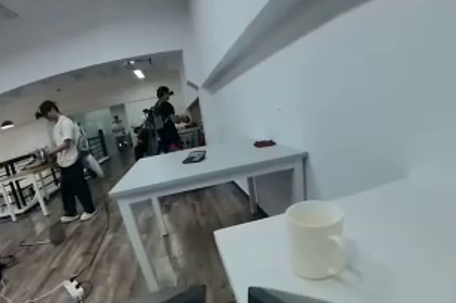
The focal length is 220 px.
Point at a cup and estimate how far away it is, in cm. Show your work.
Pixel: (316, 239)
Edges: (287, 242), (342, 237)
Apparent size = √((342 - 287)² + (242 - 237)²) = 55 px
True size ≈ 7.5 cm
Depth = focal length · true size / apparent size = 220 · 7.5 / 55 = 30.0 cm
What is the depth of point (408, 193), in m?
0.49
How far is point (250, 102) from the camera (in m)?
1.78
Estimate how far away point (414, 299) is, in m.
0.22
